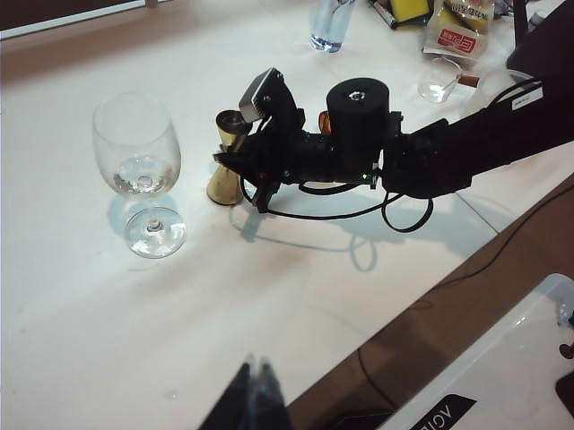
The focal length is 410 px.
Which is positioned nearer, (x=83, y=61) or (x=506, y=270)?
(x=83, y=61)

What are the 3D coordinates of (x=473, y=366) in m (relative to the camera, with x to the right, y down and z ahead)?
(0.218, 0.183, 0.497)

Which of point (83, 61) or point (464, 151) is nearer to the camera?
point (464, 151)

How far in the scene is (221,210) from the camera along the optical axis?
0.557 meters

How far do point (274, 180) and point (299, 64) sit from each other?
1.197 ft

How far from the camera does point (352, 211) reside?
0.593 m

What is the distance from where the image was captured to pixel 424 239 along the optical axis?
0.589 meters

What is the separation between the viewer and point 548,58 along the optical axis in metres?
0.777

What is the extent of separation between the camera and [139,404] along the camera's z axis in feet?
1.375

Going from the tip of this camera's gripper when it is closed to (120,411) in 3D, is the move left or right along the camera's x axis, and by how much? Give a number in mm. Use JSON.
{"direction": "left", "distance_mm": 166}

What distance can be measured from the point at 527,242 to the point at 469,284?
0.325m

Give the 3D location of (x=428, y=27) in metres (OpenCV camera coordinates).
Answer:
(0.261, -0.369, 0.800)

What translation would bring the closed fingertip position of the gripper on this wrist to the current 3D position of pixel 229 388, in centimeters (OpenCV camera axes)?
(-6.1, 14.7, 34.4)

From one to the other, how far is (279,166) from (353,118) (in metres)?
0.120

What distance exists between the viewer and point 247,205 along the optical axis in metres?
0.569

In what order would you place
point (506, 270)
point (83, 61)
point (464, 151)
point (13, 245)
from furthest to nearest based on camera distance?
1. point (506, 270)
2. point (83, 61)
3. point (13, 245)
4. point (464, 151)

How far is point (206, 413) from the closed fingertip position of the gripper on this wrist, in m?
0.380

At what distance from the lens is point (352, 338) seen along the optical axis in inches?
19.41

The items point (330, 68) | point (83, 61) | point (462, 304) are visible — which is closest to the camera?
point (83, 61)

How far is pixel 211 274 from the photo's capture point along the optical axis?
50.6 cm

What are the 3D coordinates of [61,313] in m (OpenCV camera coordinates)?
(-0.258, 0.108, 0.452)

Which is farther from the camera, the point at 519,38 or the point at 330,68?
the point at 519,38

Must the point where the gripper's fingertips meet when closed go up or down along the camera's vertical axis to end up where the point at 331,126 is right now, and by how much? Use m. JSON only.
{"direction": "up", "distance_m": 0.130}

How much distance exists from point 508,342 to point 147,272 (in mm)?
462

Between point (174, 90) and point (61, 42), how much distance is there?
20.8 centimetres

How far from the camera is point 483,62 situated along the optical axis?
0.850m

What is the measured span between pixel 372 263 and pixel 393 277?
0.032 m
